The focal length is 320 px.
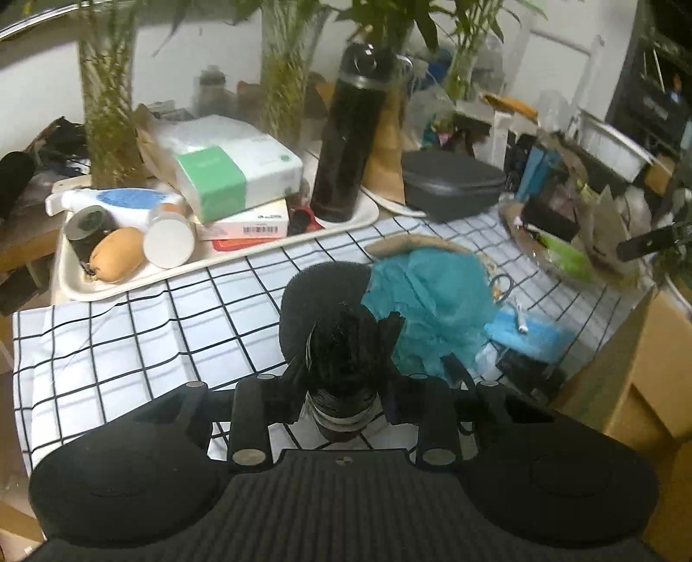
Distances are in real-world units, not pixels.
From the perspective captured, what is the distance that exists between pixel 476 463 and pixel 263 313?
265mm

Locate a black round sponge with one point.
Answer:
(320, 294)

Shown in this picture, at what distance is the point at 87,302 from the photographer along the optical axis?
9.83 inches

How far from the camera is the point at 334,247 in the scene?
0.394 meters

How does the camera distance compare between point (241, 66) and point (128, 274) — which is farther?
point (241, 66)

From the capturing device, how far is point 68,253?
0.268 m

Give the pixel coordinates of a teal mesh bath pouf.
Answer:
(432, 302)

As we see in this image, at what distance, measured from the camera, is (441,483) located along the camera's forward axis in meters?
0.051

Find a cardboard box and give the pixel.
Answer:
[639, 381]

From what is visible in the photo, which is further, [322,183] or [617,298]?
[617,298]

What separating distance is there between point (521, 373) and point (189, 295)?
0.343 metres

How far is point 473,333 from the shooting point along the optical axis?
0.235 m

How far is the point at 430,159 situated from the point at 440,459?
1.733 ft

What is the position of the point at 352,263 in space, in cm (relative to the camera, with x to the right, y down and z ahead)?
(0.8, -2.3, 29.9)

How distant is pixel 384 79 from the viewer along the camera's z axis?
311 millimetres

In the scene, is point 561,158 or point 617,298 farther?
point 561,158

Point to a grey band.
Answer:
(346, 371)

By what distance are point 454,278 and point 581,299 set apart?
0.367 meters

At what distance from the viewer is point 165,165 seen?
12.79 inches

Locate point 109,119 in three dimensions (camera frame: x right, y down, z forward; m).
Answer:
(-0.301, -0.217, 0.288)

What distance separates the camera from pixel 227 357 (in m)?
0.255
